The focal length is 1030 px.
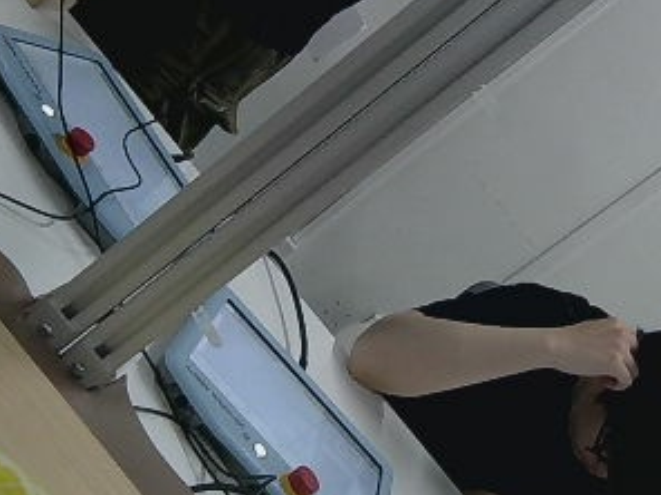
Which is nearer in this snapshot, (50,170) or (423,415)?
(50,170)

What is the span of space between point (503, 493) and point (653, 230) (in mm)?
1233

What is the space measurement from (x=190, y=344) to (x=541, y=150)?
1666mm

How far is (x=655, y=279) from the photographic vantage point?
2.512 m

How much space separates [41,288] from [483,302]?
2.364 ft

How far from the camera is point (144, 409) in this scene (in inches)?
35.44

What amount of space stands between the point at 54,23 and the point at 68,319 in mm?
736

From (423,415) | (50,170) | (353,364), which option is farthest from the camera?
(423,415)

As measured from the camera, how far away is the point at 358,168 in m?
0.604

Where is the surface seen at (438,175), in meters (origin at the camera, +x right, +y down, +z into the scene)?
(0.270, -0.181, 2.554)

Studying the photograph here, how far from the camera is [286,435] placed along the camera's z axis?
1040 millimetres

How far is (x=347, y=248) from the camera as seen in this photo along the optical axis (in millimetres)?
2644

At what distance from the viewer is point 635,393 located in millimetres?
1315

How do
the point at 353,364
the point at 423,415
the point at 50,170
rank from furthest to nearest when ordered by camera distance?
the point at 423,415 > the point at 353,364 > the point at 50,170

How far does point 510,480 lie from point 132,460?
0.889m

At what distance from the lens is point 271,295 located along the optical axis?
129.3 centimetres

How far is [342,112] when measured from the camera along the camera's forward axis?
596mm

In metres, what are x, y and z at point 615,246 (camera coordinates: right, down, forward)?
(0.699, -0.003, 2.506)

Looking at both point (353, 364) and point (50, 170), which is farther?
point (353, 364)

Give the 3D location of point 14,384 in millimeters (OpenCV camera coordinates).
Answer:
(-177, 77, 591)

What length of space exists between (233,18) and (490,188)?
111.3 centimetres

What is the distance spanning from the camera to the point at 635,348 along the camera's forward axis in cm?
131.5
